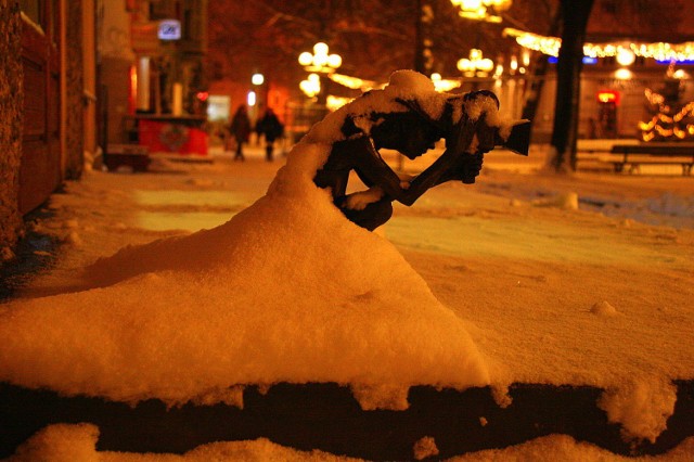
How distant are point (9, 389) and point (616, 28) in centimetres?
4853

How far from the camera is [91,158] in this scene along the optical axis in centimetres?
1516

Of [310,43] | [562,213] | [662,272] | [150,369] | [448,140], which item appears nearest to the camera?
[150,369]

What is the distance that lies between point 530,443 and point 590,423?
0.82 ft

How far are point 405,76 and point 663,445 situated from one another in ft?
6.24

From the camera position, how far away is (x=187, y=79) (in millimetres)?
47781

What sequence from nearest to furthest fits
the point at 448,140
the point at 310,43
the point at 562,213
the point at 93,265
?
1. the point at 448,140
2. the point at 93,265
3. the point at 562,213
4. the point at 310,43

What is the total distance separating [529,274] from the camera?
5.53 m

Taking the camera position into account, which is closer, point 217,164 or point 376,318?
point 376,318

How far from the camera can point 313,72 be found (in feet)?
93.9

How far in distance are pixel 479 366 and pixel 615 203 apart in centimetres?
1054

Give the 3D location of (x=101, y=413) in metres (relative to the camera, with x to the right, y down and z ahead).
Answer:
(-0.87, 0.65, 2.81)

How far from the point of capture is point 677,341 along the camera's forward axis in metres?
3.77

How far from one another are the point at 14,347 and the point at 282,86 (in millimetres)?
60585

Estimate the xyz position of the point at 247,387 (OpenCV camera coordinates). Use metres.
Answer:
(-0.36, 0.57, 2.88)

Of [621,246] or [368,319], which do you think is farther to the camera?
[621,246]

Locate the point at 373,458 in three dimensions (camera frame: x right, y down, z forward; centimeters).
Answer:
(10, 86, 299)

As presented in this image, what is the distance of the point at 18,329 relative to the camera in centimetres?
280

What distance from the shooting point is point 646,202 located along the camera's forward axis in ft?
42.1

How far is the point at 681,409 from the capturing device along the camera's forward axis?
3150 mm

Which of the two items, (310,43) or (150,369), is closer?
(150,369)

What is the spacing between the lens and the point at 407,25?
3447 cm

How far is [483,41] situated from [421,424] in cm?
3446
